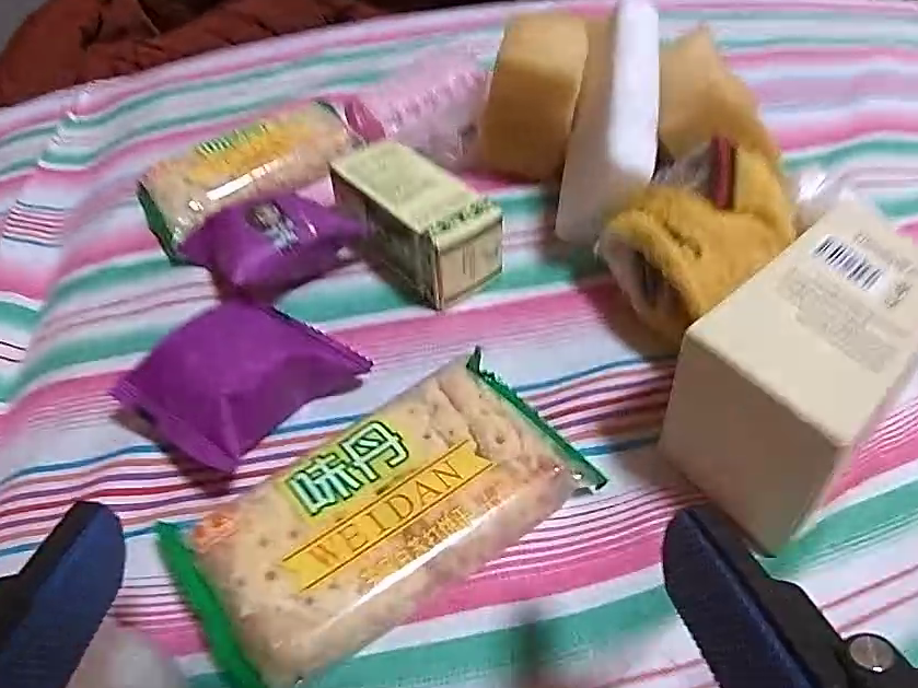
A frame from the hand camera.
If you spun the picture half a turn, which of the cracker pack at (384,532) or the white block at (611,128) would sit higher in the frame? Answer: the cracker pack
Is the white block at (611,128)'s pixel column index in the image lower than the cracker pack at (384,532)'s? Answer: no
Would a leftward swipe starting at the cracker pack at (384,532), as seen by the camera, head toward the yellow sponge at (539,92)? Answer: no
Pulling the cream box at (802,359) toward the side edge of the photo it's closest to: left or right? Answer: right
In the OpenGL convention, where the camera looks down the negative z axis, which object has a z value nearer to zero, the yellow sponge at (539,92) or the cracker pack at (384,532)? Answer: the cracker pack
